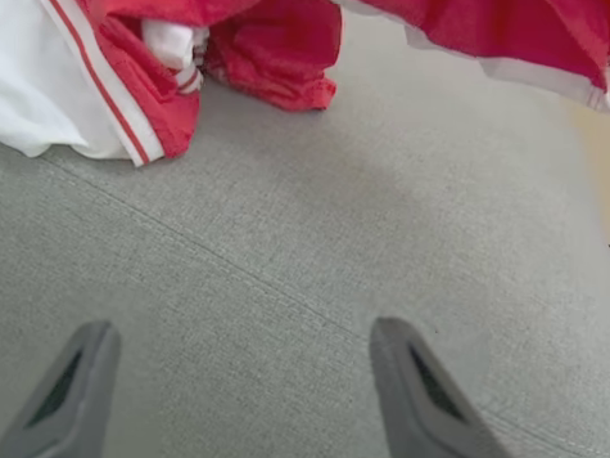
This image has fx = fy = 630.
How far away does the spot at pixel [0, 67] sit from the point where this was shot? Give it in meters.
Roughly 0.317 m from the viewpoint.
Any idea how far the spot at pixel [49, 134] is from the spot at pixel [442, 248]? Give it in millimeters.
approx 224 mm
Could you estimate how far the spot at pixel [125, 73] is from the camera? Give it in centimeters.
Looks like 31.4 cm.
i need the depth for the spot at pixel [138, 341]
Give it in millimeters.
That's 310 mm.
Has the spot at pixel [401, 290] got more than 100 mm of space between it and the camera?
yes
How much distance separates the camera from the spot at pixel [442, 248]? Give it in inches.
I'd say 14.5 in.
